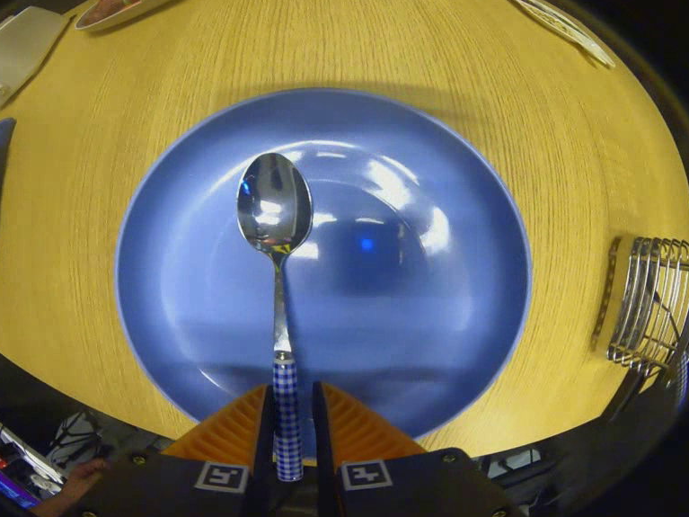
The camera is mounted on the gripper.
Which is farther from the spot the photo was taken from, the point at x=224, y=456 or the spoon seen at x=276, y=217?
The spoon seen at x=276, y=217
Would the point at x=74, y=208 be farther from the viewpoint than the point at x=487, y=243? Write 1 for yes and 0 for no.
1
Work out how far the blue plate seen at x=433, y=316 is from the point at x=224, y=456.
11.7 centimetres
